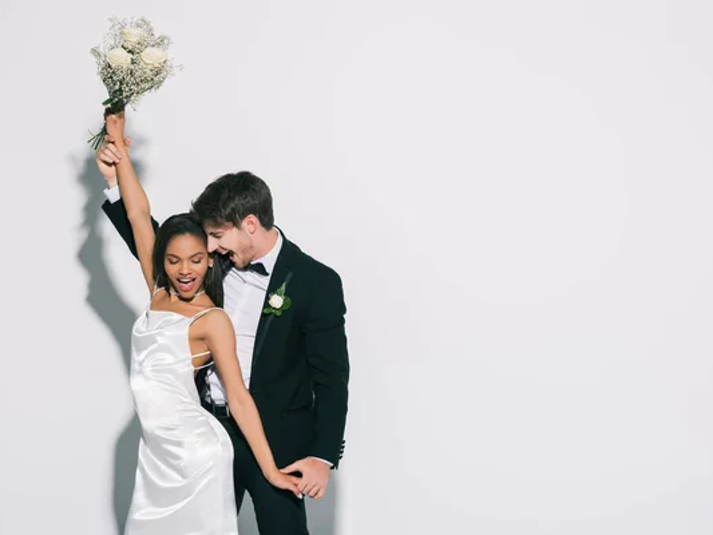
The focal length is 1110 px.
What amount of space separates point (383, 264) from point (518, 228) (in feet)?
2.04

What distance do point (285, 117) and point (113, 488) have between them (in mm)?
1840

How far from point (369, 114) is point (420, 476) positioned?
5.41ft

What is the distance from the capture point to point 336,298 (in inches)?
149

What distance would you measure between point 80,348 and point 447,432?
1.68 metres

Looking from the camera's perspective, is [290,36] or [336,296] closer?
[336,296]

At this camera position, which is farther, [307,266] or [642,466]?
[642,466]

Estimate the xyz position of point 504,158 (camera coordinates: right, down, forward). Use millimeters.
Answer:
(654, -480, 4878)

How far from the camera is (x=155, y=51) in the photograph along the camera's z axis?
360 centimetres

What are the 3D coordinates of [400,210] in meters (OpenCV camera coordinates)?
(0.19, -0.25, 4.83)

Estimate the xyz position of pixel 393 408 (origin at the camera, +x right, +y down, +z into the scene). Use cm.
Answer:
(17, 63, 496)

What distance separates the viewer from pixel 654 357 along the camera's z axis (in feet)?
16.5

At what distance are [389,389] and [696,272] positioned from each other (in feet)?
4.83

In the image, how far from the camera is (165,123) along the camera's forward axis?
4.71m

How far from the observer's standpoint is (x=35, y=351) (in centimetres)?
487

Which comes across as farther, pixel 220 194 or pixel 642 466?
pixel 642 466

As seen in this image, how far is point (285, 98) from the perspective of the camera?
15.6 ft

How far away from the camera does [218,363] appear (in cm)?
351

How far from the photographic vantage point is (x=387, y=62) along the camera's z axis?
15.8 feet

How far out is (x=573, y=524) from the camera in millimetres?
5125

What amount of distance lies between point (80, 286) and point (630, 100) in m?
2.56
